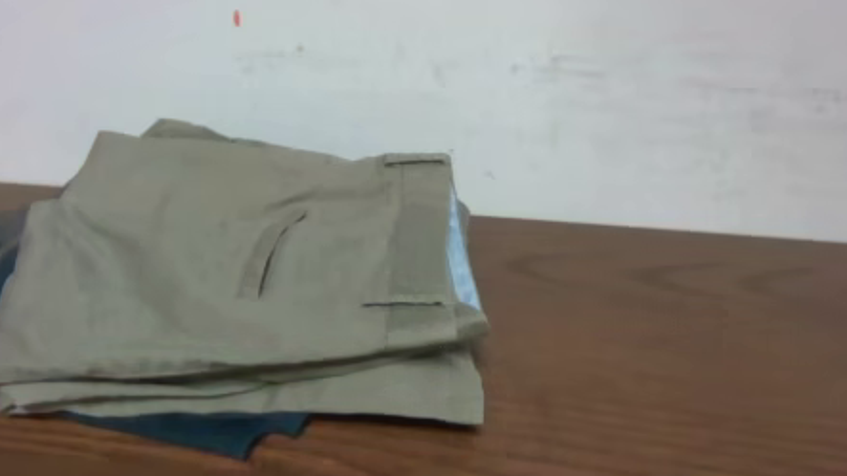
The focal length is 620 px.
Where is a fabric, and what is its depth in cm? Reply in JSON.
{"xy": [236, 283], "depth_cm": 34.6}
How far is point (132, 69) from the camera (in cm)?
56.2
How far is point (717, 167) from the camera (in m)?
0.586
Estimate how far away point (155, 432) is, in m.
0.334
